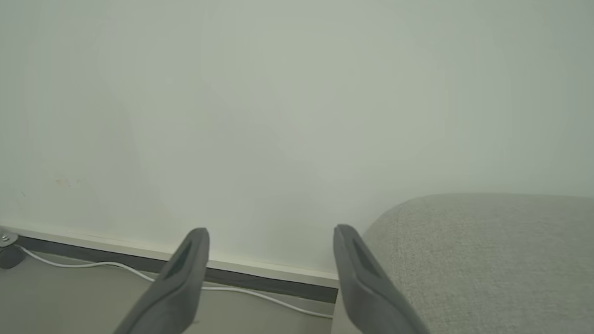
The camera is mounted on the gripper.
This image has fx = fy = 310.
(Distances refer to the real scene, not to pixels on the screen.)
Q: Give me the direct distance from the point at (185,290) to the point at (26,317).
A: Estimated: 71.7 centimetres.
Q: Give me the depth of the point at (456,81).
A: Estimated at 40.0 centimetres.
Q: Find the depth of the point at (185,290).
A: It's 7.8 centimetres away.
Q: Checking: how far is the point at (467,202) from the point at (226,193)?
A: 36.6 centimetres or so.
